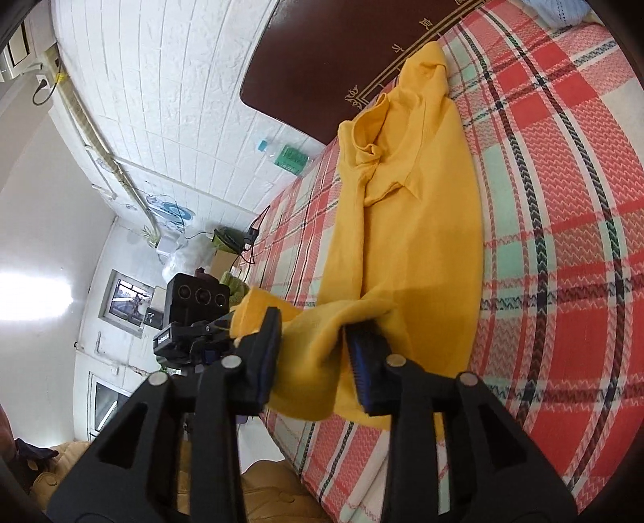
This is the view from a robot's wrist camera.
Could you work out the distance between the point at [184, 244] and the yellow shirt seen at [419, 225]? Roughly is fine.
1.41 m.
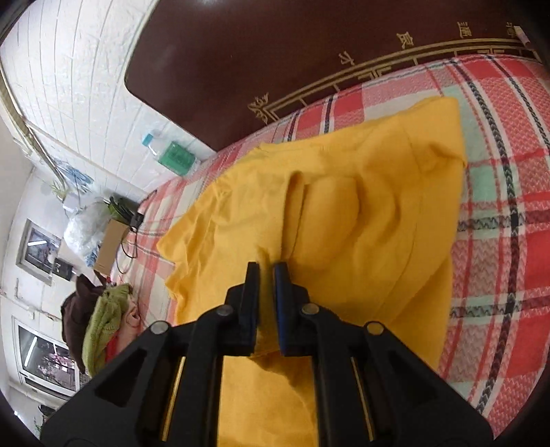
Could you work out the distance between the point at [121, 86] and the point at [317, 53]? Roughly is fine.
0.37 m.
